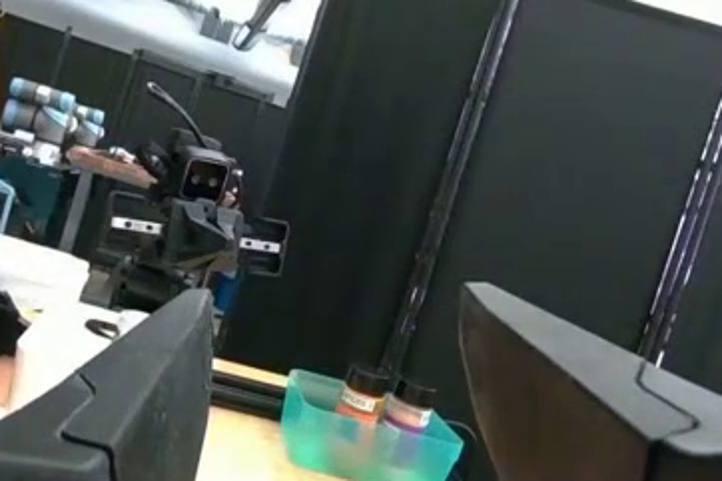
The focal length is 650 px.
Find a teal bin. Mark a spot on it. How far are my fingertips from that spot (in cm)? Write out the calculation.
Where the fingertips would meet: pixel (332, 311), depth: about 10.9 cm
Teal bin: pixel (393, 458), depth: about 68.0 cm
Forward = object depth - fingertip depth = 68.0 - 10.9 = 57.1 cm
Right of the fingertips: about 12.1 cm
Down from the fingertips: about 25.2 cm
Total distance = sqrt(forward^2 + right^2 + down^2) = sqrt(57.1^2 + 12.1^2 + 25.2^2) = 63.6 cm
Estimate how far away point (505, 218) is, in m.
1.49
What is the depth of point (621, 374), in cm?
7.2
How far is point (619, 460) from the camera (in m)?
0.06
